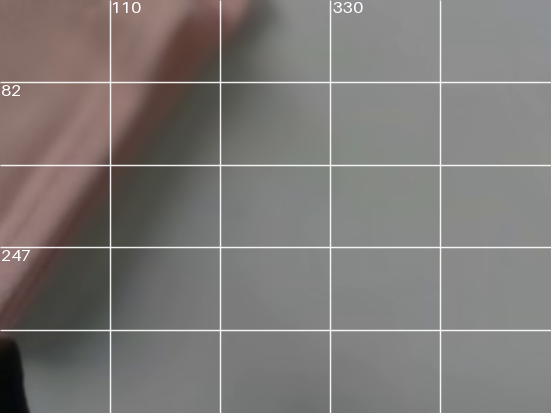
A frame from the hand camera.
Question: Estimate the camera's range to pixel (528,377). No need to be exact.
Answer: 21 cm

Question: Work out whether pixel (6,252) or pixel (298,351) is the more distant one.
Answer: Pixel (298,351)

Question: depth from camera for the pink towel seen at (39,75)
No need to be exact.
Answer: 16 cm

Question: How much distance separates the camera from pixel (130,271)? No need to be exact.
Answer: 19 cm

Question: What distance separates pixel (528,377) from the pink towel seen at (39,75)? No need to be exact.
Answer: 15 cm

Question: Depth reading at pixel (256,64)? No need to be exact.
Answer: 18 cm

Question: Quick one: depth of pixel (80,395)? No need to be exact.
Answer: 19 cm

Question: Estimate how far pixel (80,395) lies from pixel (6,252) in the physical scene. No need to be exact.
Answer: 5 cm

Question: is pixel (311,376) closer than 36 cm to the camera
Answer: Yep

